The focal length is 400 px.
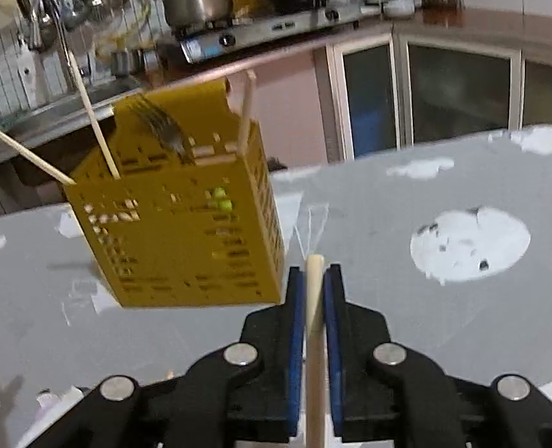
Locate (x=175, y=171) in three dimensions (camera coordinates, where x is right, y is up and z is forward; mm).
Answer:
(-68, 34, 265)

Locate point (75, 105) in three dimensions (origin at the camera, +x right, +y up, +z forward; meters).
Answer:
(-0.647, 0.356, 1.126)

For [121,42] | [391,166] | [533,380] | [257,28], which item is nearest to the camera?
[533,380]

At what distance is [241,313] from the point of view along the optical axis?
0.321 m

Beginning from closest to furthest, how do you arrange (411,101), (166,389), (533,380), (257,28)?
(166,389) < (533,380) < (257,28) < (411,101)

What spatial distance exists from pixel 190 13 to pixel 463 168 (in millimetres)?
1100

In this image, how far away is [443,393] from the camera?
6.3 cm

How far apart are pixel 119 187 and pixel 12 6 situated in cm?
133.3

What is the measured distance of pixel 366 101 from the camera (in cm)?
145.7

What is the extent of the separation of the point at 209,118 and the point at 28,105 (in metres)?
1.396

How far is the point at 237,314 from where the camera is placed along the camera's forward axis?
0.321 metres

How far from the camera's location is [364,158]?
47.2 centimetres

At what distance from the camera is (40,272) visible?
407mm

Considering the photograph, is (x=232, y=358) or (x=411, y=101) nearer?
(x=232, y=358)

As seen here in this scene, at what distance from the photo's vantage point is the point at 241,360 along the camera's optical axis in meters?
0.078

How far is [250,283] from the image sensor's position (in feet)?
1.045

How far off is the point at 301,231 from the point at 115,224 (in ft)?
0.583

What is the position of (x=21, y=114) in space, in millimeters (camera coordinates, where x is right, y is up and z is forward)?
(-954, 368, 1231)

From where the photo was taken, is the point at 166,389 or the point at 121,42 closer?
the point at 166,389

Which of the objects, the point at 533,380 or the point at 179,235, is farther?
the point at 179,235

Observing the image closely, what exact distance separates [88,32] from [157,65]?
1.052ft

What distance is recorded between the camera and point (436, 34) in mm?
1201

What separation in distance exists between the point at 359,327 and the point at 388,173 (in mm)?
371
